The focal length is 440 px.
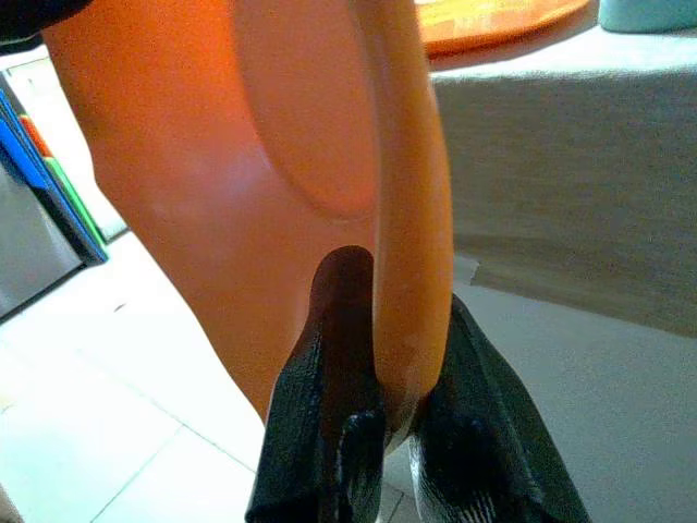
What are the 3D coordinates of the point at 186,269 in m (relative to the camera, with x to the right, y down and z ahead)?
(-0.070, 0.006, 0.194)

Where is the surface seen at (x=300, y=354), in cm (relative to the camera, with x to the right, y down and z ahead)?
(-0.7, 1.4, 6.5)

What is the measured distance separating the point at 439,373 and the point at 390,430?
1.1 centimetres

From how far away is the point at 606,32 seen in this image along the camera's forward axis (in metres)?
0.314

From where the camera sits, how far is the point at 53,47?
6.55 inches

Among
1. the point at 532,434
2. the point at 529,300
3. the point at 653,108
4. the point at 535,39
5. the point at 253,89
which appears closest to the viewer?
the point at 532,434

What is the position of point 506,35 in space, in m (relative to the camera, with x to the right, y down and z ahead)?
(0.117, -0.160, 0.322)

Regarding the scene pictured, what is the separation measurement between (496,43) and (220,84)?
0.247 metres

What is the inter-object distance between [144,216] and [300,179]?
84 millimetres

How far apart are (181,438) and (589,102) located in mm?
1130

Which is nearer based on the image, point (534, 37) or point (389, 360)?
point (389, 360)

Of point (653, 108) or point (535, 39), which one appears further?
point (535, 39)

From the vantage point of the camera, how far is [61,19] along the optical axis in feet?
0.491

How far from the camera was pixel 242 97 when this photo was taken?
0.167m

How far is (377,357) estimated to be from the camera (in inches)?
2.44

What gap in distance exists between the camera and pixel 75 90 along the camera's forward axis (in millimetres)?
176

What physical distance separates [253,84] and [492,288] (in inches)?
12.78

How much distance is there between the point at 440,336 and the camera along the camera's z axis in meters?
0.060

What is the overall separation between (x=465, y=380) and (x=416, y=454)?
14mm

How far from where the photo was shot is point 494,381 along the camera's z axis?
0.201ft

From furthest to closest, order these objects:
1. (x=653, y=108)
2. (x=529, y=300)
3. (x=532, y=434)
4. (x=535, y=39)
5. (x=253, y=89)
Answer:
1. (x=529, y=300)
2. (x=535, y=39)
3. (x=653, y=108)
4. (x=253, y=89)
5. (x=532, y=434)

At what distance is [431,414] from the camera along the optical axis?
6.0 cm

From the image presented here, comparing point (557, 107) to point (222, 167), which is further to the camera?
point (557, 107)
